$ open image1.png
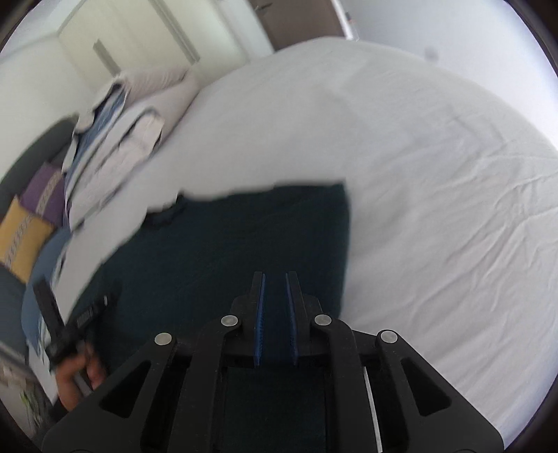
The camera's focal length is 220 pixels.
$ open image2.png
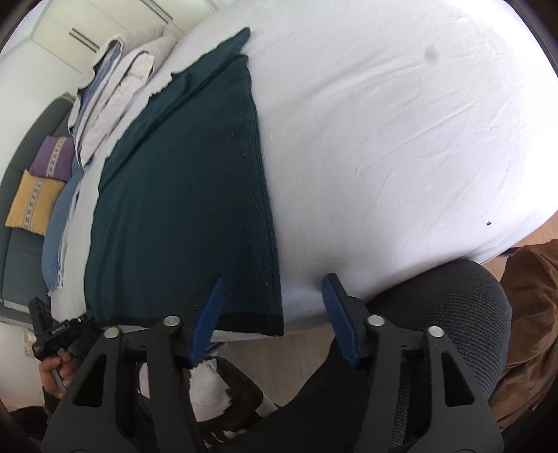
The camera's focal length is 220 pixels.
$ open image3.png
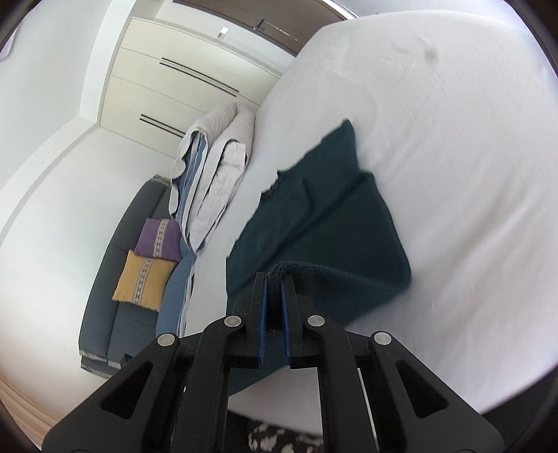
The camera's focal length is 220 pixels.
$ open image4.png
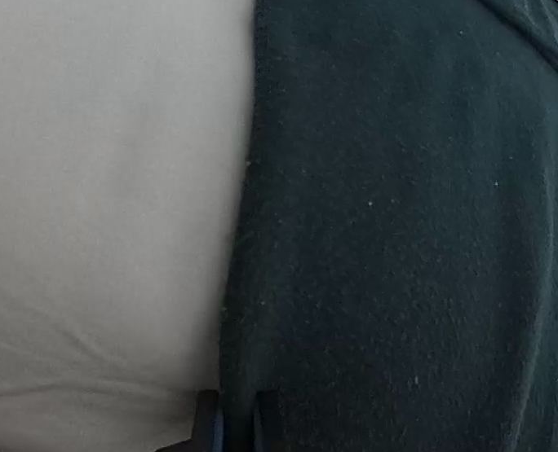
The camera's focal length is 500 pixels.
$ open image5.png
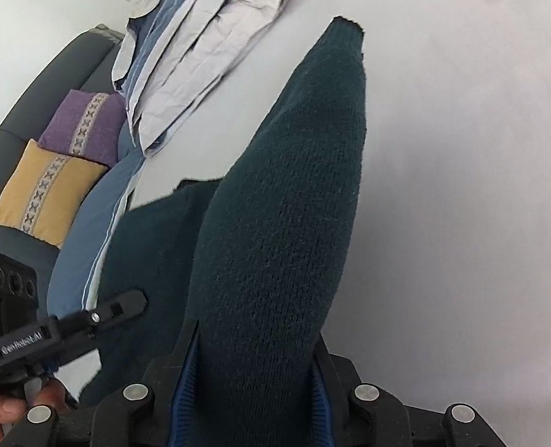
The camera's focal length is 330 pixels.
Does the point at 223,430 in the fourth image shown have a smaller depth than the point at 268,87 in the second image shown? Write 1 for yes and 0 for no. 1
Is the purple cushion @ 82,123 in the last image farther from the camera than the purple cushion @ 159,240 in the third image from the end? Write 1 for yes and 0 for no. 0
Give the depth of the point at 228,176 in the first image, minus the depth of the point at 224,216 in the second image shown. 117mm.
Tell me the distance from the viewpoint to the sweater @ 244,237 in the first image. ~216mm.
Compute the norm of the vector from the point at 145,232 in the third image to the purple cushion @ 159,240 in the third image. ~185mm.
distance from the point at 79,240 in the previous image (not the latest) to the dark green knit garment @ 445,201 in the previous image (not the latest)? ~126mm.
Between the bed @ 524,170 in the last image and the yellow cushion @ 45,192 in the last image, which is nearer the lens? The bed.
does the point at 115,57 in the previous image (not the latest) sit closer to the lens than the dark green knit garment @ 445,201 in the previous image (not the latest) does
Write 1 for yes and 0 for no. 1
